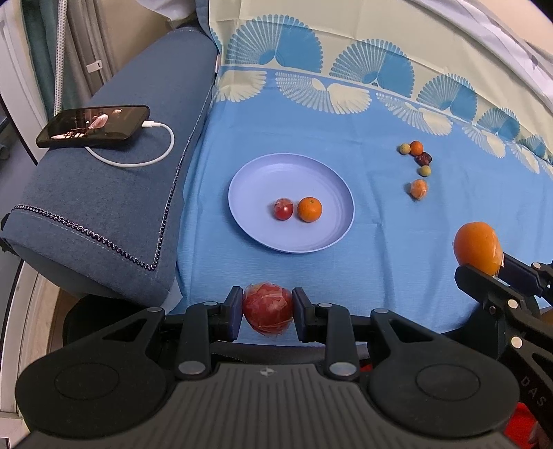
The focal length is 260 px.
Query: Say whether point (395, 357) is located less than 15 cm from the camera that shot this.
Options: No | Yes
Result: Yes
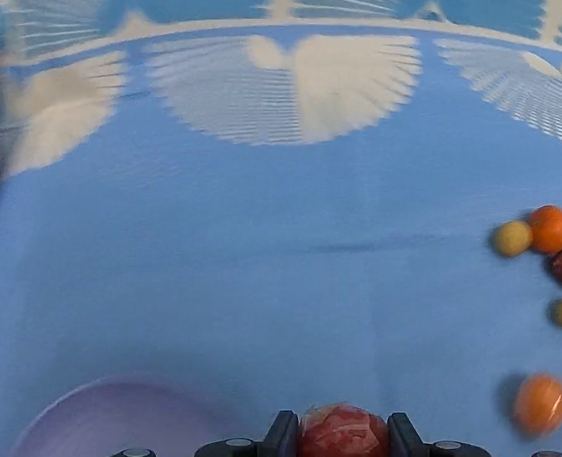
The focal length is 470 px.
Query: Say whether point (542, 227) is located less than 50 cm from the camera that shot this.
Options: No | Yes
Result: Yes
